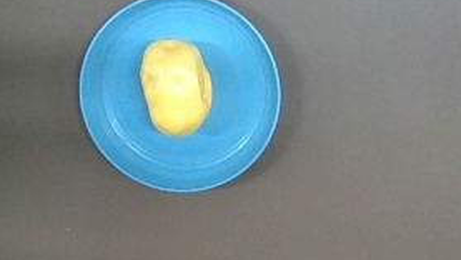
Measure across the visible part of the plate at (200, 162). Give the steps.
Actual span ≈ 19.9 cm
Opposite edges: (80, 91), (280, 91)
Span in the image = 280 - 80 = 200 px
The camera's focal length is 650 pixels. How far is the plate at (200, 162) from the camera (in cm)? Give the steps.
Depth = focal length · actual span / span in the image = 650 · 19.9 / 200 = 64.7 cm
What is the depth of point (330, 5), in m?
0.638
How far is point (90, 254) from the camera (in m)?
0.680
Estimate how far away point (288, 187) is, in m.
0.664
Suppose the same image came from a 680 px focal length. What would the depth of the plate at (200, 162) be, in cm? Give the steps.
Depth = focal length · actual span / span in the image = 680 · 19.9 / 200 = 67.7 cm
